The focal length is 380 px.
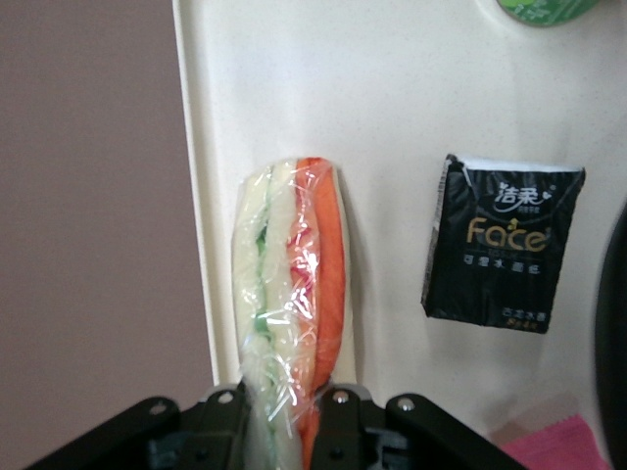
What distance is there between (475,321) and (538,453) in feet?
0.25

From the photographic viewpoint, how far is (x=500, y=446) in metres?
0.20

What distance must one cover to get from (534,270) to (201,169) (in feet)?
0.54

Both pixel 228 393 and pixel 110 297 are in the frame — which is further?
pixel 110 297

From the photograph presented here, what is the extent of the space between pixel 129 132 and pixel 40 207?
7.4 cm

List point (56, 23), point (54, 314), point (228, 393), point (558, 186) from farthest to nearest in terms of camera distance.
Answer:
point (54, 314), point (56, 23), point (558, 186), point (228, 393)

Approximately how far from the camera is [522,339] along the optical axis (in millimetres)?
190

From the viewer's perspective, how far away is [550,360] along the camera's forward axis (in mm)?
189

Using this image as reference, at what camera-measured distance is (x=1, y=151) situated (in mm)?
219

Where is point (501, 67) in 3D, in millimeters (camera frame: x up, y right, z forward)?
(78, 85, 172)

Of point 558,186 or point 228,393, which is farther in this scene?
point 558,186

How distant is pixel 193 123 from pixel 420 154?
4.53 inches

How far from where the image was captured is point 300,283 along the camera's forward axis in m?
0.15

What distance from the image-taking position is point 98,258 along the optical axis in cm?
22.0

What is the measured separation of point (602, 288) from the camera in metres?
0.18

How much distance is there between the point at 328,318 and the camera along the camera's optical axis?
15.3 cm

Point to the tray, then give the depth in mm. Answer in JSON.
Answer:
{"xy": [392, 117], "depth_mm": 183}

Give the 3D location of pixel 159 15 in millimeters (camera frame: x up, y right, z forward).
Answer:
(114, -82, 194)
